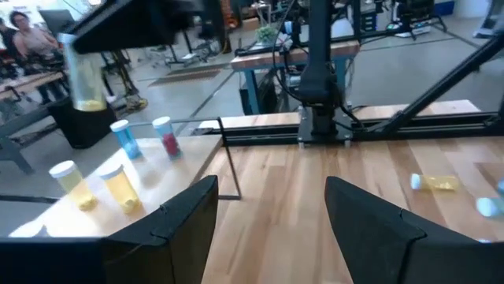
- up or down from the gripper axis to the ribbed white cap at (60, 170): down
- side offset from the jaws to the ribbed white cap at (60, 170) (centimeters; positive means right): -24.5
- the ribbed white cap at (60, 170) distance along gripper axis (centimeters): 17.8
